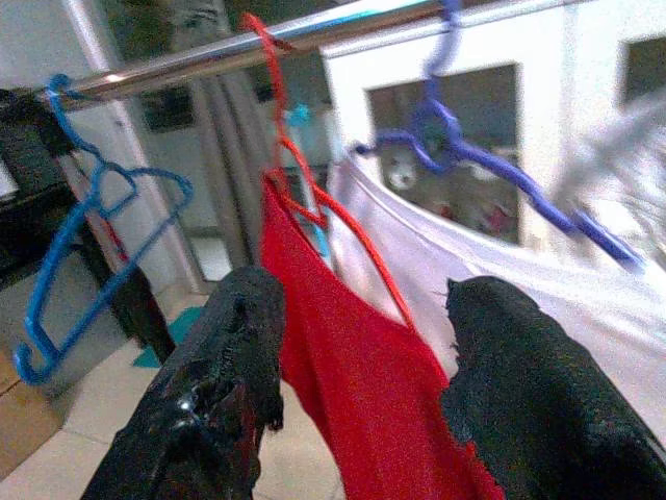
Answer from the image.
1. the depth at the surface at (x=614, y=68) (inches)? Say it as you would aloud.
twenty-three inches
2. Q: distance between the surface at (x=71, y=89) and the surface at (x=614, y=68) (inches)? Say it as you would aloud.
twenty-six inches
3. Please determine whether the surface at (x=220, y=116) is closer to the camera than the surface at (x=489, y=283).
no
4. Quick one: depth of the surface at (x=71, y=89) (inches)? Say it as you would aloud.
thirteen inches
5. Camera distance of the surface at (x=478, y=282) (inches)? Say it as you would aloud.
four inches
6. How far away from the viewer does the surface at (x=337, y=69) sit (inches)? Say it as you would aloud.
twenty-eight inches
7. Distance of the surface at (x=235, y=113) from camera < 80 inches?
yes
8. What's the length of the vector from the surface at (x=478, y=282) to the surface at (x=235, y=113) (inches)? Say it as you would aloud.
forty-six inches
